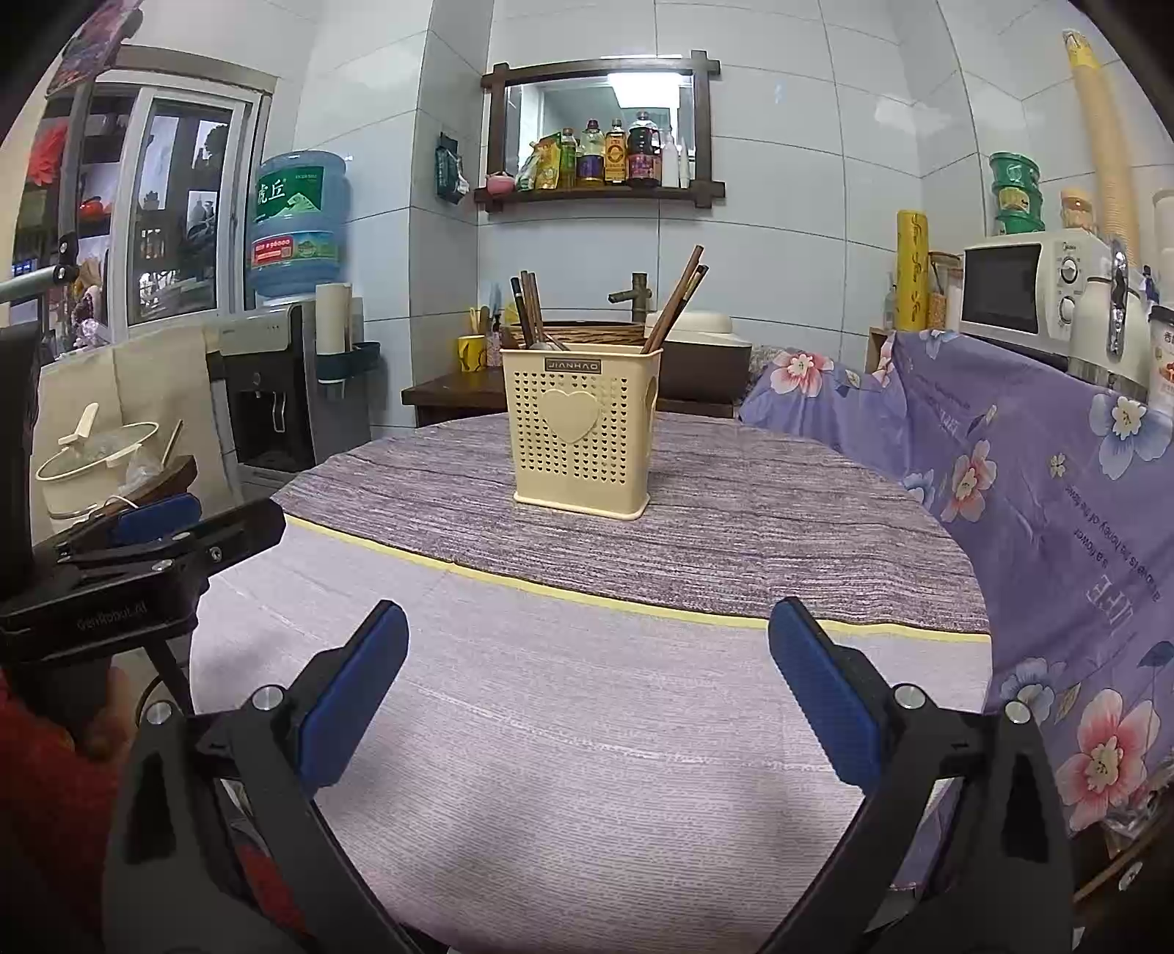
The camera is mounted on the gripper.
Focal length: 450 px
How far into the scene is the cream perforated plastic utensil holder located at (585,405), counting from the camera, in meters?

Close to 0.392m.

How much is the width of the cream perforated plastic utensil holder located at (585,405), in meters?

About 0.134m.

